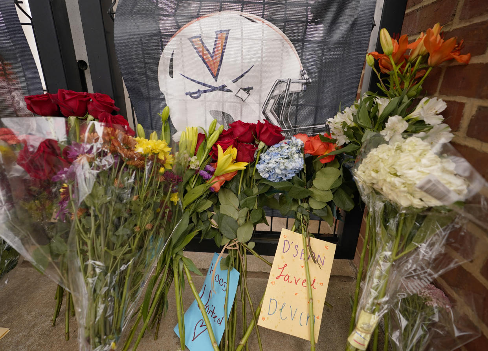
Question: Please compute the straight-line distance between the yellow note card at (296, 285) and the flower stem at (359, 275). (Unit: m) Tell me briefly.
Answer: approx 0.134 m

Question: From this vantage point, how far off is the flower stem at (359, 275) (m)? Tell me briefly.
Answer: Estimated at 0.664 m.

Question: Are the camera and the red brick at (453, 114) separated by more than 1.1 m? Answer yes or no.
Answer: No.

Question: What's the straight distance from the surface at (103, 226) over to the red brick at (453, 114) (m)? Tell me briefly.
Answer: ~0.654 m

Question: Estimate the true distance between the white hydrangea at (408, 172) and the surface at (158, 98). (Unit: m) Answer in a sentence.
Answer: The distance is about 0.592 m.

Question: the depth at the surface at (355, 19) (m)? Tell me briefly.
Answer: 0.718 m.

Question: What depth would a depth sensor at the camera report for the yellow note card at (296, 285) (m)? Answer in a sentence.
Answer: The camera is 0.682 m from the yellow note card at (296, 285).

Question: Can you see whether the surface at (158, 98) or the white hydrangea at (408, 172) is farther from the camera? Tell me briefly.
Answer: Looks like the surface at (158, 98).

